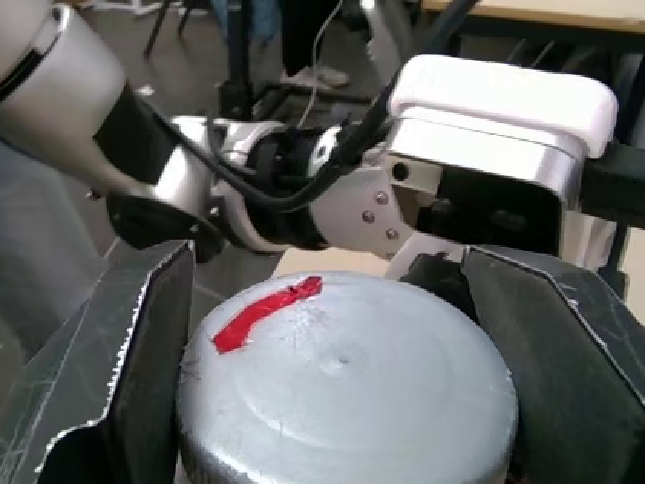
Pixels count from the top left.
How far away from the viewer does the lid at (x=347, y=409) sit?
7.7cm.
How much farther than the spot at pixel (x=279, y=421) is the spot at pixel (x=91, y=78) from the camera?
18.4cm.
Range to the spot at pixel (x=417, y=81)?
14.4cm.
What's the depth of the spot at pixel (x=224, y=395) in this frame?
7.9cm.
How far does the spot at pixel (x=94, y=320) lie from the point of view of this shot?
7.2cm.
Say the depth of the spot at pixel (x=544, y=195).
12.9cm.
